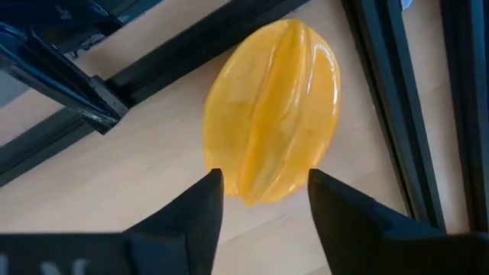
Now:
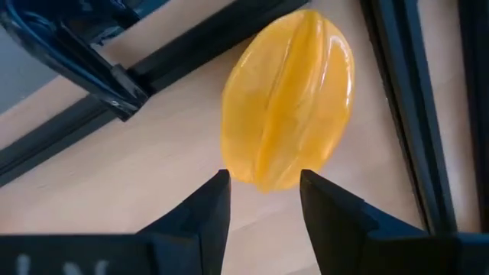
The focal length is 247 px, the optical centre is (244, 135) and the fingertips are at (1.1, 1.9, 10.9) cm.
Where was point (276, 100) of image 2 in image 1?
[261, 110]
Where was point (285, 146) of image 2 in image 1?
[271, 157]
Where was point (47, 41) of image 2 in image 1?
[16, 52]
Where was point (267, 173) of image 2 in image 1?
[252, 185]
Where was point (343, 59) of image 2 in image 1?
[329, 68]
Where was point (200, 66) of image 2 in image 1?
[182, 77]
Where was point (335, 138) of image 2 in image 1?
[321, 149]
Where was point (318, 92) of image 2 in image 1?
[303, 101]
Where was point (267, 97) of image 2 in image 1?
[251, 107]
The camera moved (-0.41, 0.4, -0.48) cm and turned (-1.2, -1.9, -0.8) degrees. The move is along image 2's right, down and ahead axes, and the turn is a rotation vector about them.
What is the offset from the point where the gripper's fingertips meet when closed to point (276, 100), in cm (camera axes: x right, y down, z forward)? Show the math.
Same point in image 1: (261, 110)
Lens distortion: small
Without the rotation = (261, 110) rotated by (1.2, 1.9, 0.8) degrees = (270, 105)
Disparity in x = 270 - 276 = -6 px, too small to triangulate
Estimated depth ≈ 12.2 cm
Right of the camera = (x - centre x) * depth / focal length = (276 - 244) * 12.2 / 247 = 1.6 cm
Down from the camera = (y - centre y) * depth / focal length = (100 - 135) * 12.2 / 247 = -1.7 cm
From the fingertips = (right, down, depth) - fingertips = (1.6, -1.7, 12.2) - (1.1, 1.9, 10.9) = (0.5, -3.6, 1.3) cm
Would the fingertips close on that exact spot? no
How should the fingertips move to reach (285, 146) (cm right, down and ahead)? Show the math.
Same point in image 1: (271, 157)
Lens distortion: small
Without the rotation = (271, 157) rotated by (1.2, 1.9, 0.8) degrees = (279, 152)
Disparity in x = 279 - 285 = -6 px, too small to triangulate
Estimated depth ≈ 13.0 cm
Right of the camera = (x - centre x) * depth / focal length = (285 - 244) * 13.0 / 247 = 2.2 cm
Down from the camera = (y - centre y) * depth / focal length = (146 - 135) * 13.0 / 247 = 0.6 cm
From the fingertips = (right, down, depth) - fingertips = (2.2, 0.6, 13.0) - (1.1, 1.9, 10.9) = (1.1, -1.3, 2.1) cm
Would the fingertips close on that exact spot? no
